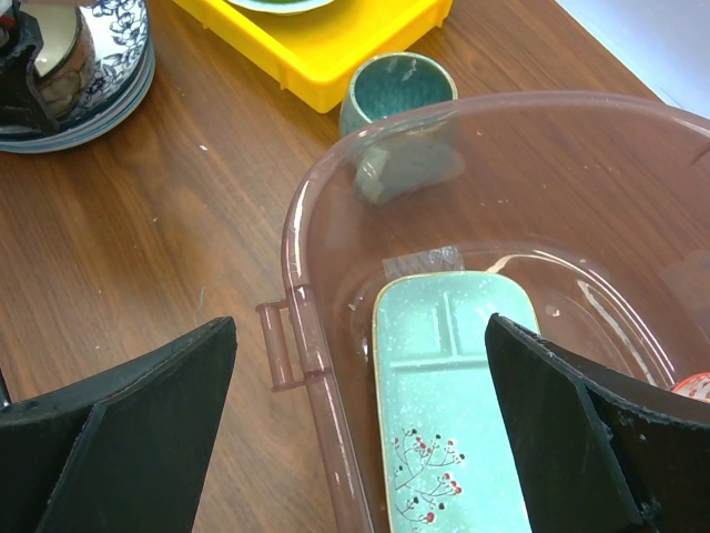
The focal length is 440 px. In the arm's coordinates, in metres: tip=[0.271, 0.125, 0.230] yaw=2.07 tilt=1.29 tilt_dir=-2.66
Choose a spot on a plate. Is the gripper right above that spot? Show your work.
Plate: at (452, 482)
Going straight down, the gripper lands at: (345, 405)
Error right in the image ≈ 0.079 m
Error up in the image ≈ -0.056 m
Image right, in the arm's axes = (cos(yaw), sin(yaw)) = (cos(2.07), sin(2.07)) = (-0.479, 0.878)
Image up, in the arm's axes = (-sin(yaw), cos(yaw)) = (-0.878, -0.479)
Move = error right × image right + error up × image up = 0.079 × (-0.479, 0.878) + (-0.056) × (-0.878, -0.479) = (0.011, 0.096) m
Goal = tip + move = (0.271, 0.125) + (0.011, 0.096) = (0.282, 0.221) m
Length of the move = √(0.011² + 0.096²) = 0.097 m
Lined up (within 0.02 m)? 0.097 ≥ 0.02, so no
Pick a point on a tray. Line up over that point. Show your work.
Tray: at (312, 50)
Going straight down, the gripper lands at: (345, 405)
Error right in the image ≈ -0.045 m
Error up in the image ≈ 0.379 m
Image right, in the arm's axes = (cos(yaw), sin(yaw)) = (cos(2.07), sin(2.07)) = (-0.479, 0.878)
Image up, in the arm's axes = (-sin(yaw), cos(yaw)) = (-0.878, -0.479)
Move = error right × image right + error up × image up = -0.045 × (-0.479, 0.878) + 0.379 × (-0.878, -0.479) = (-0.311, -0.221) m
Goal = tip + move = (0.271, 0.125) + (-0.311, -0.221) = (-0.040, -0.096) m
Length of the move = √((-0.311)² + (-0.221)²) = 0.382 m
Lined up before the move (within 0.02 m)? 0.382 ≥ 0.02, so no
